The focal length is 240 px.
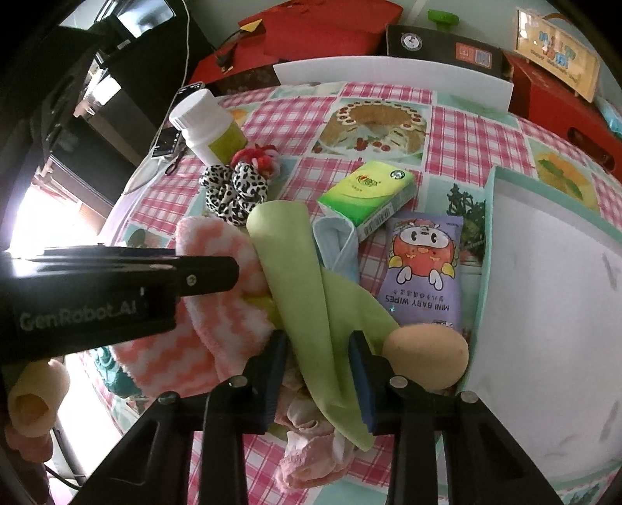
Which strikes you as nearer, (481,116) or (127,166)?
(481,116)

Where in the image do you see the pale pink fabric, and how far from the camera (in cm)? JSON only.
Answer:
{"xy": [311, 446], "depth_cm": 9.9}

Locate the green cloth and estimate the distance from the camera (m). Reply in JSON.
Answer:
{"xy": [311, 295], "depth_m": 0.125}

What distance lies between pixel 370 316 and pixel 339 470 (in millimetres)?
98

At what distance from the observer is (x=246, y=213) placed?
198 mm

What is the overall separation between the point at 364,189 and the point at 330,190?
0.087 feet

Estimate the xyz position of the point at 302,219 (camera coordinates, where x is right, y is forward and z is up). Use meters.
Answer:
(-0.008, 0.153, 0.036)

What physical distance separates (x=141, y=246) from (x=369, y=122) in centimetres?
31.9

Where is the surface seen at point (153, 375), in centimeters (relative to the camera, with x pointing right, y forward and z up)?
(-9.1, 10.3, -5.8)

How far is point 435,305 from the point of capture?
12.6 centimetres

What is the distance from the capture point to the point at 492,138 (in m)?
0.176

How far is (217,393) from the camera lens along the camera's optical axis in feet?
0.223

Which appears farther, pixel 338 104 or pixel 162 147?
pixel 162 147

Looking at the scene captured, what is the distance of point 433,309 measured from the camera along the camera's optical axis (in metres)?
0.126

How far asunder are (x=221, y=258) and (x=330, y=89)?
305 mm

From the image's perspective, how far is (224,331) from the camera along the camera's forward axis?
0.357 ft

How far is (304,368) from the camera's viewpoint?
0.362 ft

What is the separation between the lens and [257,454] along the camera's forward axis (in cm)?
13.8

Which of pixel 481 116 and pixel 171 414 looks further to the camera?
pixel 481 116
